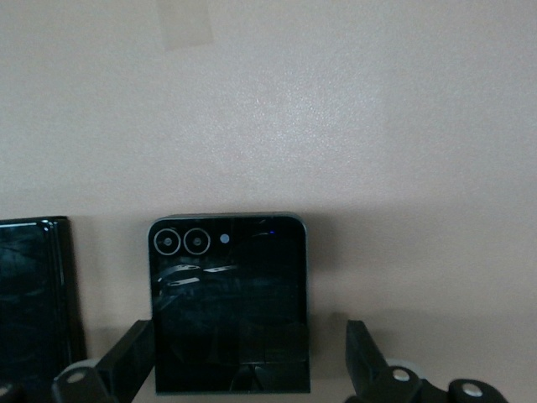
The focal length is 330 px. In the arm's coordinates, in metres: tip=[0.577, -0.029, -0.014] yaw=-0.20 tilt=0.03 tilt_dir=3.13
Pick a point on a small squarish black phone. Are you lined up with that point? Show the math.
Small squarish black phone: pixel (228, 302)
Spot straight below the gripper: (250, 328)
Gap right in the picture ~ -0.007 m
Gap up in the picture ~ 0.023 m
Picture right, in the arm's axes = (cos(yaw), sin(yaw)) = (cos(-0.20), sin(-0.20)) = (0.980, -0.199)
Picture up, in the arm's axes = (-sin(yaw), cos(yaw)) = (0.199, 0.980)
Move = gap right * picture right + gap up * picture up = -0.007 * (0.980, -0.199) + 0.023 * (0.199, 0.980) = (-0.002, 0.024) m
Goal = tip + move = (0.577, -0.029) + (-0.002, 0.024) = (0.575, -0.005) m
Length of the move = sqrt((-0.002)**2 + 0.024**2) = 0.024 m
Lined up (within 0.02 m)? 0.024 >= 0.02, so no
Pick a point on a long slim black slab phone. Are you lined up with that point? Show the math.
Long slim black slab phone: pixel (34, 294)
Spot straight below the gripper: (250, 328)
Gap right in the picture ~ -0.099 m
Gap up in the picture ~ 0.024 m
Picture right, in the arm's axes = (cos(yaw), sin(yaw)) = (cos(-0.20), sin(-0.20)) = (0.980, -0.199)
Picture up, in the arm's axes = (-sin(yaw), cos(yaw)) = (0.199, 0.980)
Move = gap right * picture right + gap up * picture up = -0.099 * (0.980, -0.199) + 0.024 * (0.199, 0.980) = (-0.092, 0.043) m
Goal = tip + move = (0.577, -0.029) + (-0.092, 0.043) = (0.485, 0.014) m
Length of the move = sqrt((-0.092)**2 + 0.043**2) = 0.102 m
Lined up (within 0.02 m)? 0.102 >= 0.02, so no
